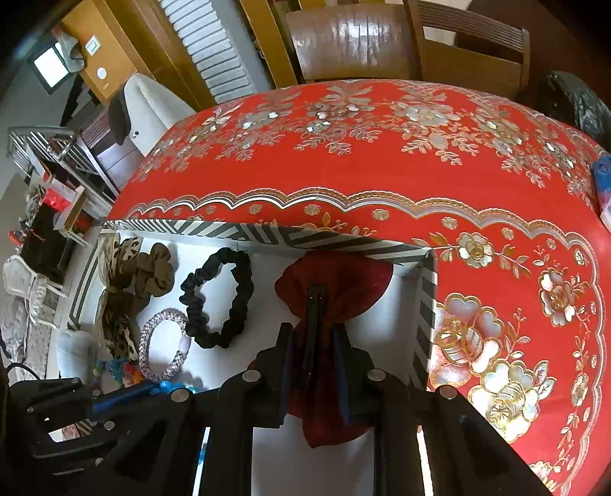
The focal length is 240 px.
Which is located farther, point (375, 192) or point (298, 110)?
point (298, 110)

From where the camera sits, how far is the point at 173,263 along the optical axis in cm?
18.2

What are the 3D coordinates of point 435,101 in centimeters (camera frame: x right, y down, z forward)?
(16.1, -21.4, 20.8)

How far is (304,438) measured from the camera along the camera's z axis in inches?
4.29

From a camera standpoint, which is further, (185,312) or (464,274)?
(185,312)

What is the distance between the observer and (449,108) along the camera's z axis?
0.197 meters

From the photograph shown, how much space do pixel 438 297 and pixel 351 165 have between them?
12.9cm

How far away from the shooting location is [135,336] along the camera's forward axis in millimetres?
161

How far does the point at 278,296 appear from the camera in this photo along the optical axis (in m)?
0.139

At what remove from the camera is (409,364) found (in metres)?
0.100

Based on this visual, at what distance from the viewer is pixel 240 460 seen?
0.140 feet

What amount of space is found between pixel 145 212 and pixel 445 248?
1.060 feet

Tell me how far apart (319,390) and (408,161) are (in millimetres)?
185

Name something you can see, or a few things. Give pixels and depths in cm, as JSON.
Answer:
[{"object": "dark red bow", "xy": [343, 278], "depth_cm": 12.4}, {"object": "red floral tablecloth", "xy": [382, 152], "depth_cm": 18.4}]

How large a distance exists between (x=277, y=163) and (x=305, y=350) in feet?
0.568

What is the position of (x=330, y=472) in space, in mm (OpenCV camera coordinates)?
(13, 114, 97)

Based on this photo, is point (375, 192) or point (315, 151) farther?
point (315, 151)

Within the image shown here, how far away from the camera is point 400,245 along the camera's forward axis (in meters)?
0.105
